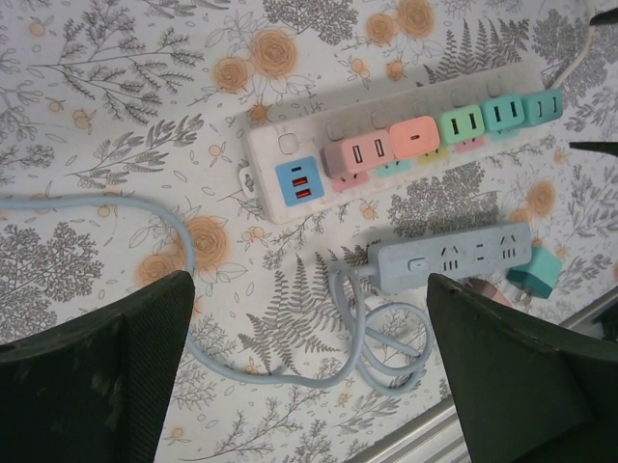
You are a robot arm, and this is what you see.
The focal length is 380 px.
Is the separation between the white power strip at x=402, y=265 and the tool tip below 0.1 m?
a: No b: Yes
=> a
